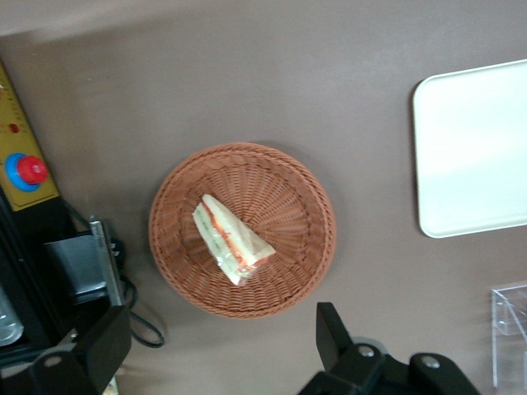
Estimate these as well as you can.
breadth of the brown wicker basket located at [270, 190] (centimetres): 29.1
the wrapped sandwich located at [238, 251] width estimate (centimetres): 6.6
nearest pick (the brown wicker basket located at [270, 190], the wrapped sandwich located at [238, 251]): wrapped sandwich
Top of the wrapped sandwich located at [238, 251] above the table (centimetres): 12.6
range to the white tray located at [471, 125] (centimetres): 49.9
